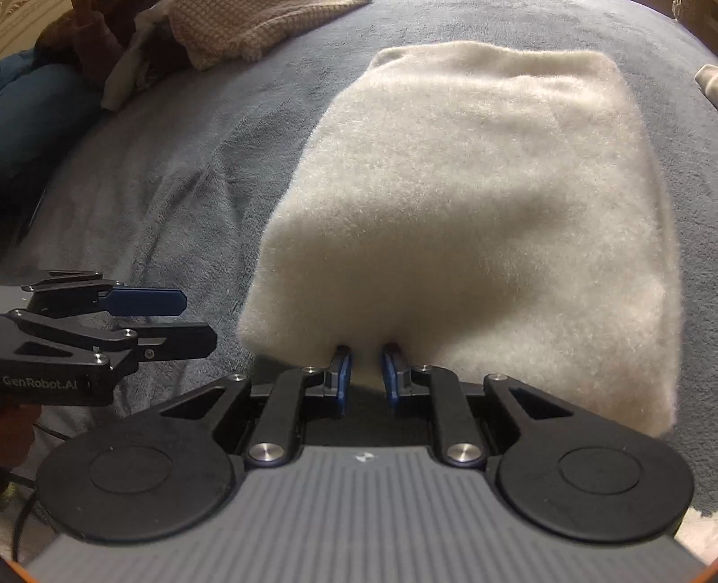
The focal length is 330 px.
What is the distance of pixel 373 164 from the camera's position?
0.164 meters

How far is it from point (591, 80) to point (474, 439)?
0.787ft

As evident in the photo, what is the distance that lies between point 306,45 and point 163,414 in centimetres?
48.5

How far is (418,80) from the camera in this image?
0.668 feet

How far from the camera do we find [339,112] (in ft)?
0.674

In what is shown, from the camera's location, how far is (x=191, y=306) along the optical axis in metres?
0.215

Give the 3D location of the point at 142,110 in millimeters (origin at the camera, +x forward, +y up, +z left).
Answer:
(441, 289, 395)

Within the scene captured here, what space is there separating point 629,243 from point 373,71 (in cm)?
24.7

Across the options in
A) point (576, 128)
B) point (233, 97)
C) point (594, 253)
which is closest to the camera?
point (594, 253)

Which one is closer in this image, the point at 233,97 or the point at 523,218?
the point at 523,218

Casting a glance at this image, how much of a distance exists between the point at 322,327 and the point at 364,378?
3.0 centimetres

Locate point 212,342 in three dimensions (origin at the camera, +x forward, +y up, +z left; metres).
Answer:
(0.142, -0.031, 0.071)

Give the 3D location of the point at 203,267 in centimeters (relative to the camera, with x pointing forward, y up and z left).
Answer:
(23.1, 0.6, 12.2)

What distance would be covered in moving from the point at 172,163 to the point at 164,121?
0.149m

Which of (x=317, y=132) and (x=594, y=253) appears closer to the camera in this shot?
(x=594, y=253)

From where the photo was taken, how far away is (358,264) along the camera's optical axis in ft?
0.474

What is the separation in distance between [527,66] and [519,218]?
0.165 meters

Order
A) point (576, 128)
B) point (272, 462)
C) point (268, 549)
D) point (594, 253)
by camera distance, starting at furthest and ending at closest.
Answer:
point (576, 128) > point (594, 253) > point (272, 462) > point (268, 549)

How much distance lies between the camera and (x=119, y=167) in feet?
1.142

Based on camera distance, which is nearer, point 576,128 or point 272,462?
point 272,462

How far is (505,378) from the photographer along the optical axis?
0.088m

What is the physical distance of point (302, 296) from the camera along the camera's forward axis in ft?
0.496

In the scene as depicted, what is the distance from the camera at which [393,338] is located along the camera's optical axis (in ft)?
0.469
